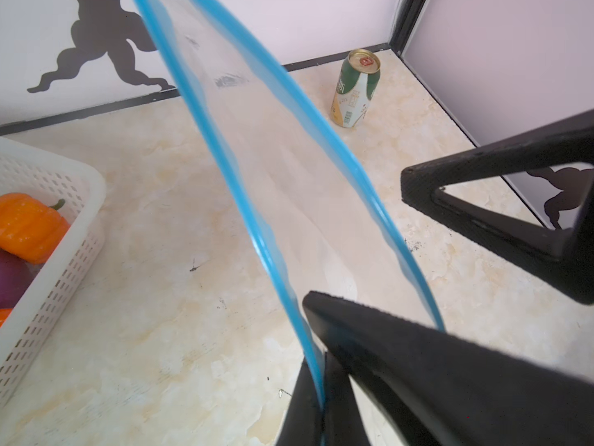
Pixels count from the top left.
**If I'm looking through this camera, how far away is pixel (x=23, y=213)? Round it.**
Approximately 31 cm.

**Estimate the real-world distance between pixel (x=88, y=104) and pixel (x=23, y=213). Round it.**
My estimate is 26 cm.

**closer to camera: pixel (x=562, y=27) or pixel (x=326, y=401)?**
Pixel (x=326, y=401), by the look of it.

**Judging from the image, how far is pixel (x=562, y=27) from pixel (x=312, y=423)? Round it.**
Straight line: 64 cm.

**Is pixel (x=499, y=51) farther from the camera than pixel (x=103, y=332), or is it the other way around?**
Pixel (x=499, y=51) is the farther one.

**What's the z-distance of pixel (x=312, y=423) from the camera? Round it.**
Approximately 6 cm.

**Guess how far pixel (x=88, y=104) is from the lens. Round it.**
It's roughly 48 cm from the lens.

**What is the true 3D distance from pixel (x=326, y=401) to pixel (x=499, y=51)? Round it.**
Just about 67 cm.

